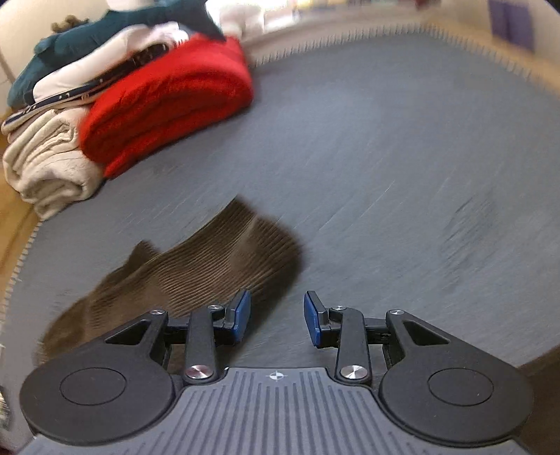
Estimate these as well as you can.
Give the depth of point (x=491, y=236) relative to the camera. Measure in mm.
approximately 199 mm
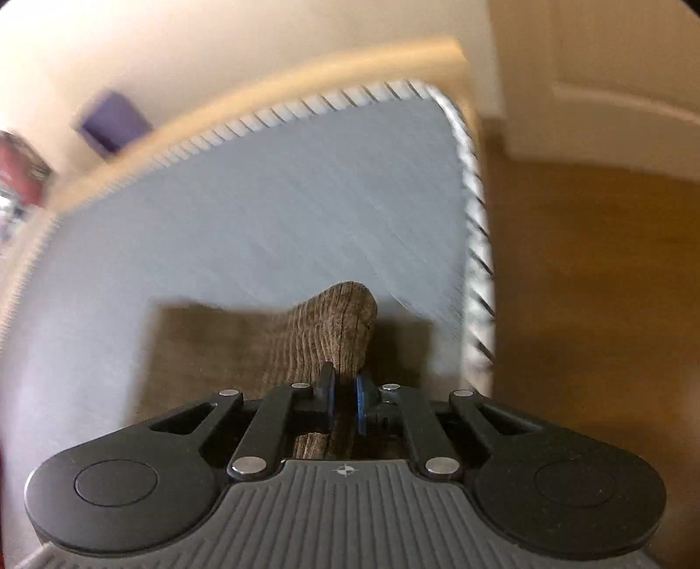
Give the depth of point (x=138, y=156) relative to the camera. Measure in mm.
approximately 562 mm
